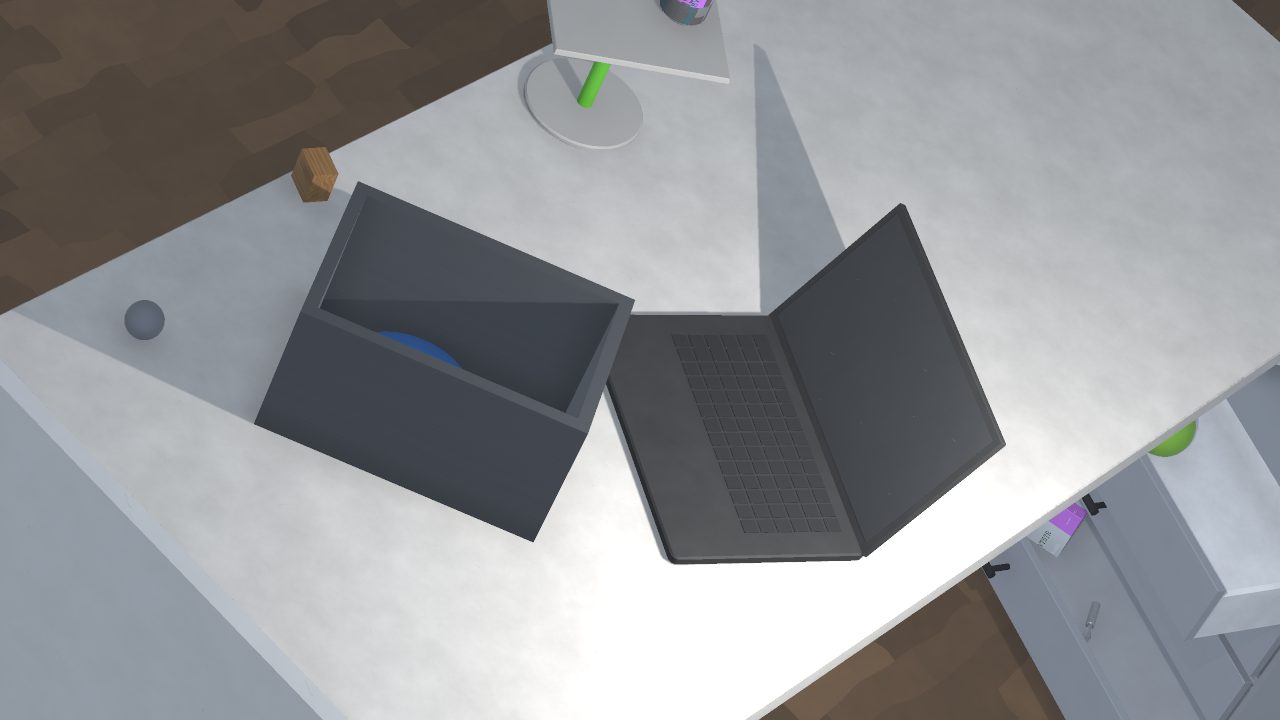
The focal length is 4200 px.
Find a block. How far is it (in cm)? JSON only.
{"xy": [314, 174], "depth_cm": 434.2}
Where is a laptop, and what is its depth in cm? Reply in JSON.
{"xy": [805, 412], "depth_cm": 439.5}
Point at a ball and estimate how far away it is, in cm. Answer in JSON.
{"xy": [144, 320], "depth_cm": 413.8}
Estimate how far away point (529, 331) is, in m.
4.232
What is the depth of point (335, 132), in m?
5.533
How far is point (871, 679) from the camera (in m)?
5.208
